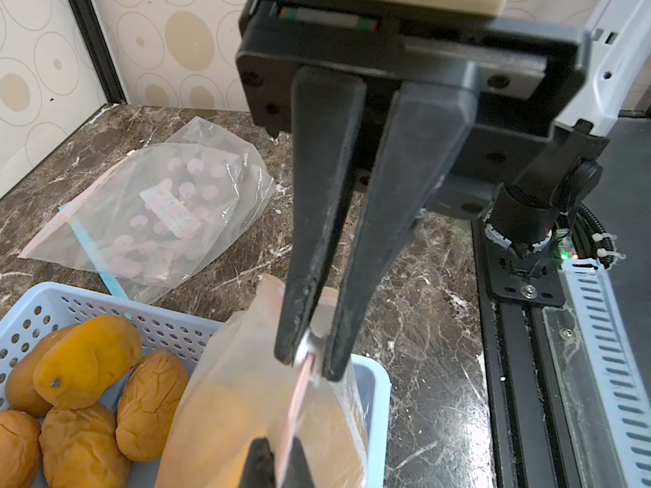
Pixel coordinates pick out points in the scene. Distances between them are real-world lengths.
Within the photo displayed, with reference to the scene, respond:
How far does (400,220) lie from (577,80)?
0.191 ft

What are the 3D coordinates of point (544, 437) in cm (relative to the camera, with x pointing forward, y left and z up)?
(34.5, -18.1, -15.3)

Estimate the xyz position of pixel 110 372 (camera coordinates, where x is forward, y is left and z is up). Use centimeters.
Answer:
(28.0, 17.3, -9.7)

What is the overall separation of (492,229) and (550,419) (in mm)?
198

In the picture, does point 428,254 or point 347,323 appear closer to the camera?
point 347,323

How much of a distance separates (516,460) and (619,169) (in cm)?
44.7

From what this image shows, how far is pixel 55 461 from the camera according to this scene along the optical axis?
263mm

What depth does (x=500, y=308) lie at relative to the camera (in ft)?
1.41

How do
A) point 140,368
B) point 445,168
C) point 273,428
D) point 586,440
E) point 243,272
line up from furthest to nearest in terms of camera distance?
point 243,272 → point 586,440 → point 140,368 → point 273,428 → point 445,168

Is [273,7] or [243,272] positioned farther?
[243,272]

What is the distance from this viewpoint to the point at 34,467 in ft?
0.91

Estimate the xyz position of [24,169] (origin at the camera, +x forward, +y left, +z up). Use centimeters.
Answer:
(60.9, 54.7, 12.7)

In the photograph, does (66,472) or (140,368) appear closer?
(66,472)

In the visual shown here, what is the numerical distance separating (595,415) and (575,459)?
47mm

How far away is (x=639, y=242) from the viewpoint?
1.627 ft

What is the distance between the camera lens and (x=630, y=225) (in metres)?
0.51

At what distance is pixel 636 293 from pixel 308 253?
47.3 centimetres

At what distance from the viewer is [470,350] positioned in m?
0.40

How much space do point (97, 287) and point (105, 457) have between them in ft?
0.74

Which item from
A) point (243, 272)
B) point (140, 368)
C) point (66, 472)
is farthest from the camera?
point (243, 272)

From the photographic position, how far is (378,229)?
0.347ft

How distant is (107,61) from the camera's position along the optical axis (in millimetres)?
741

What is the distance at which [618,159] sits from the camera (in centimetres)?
60.2
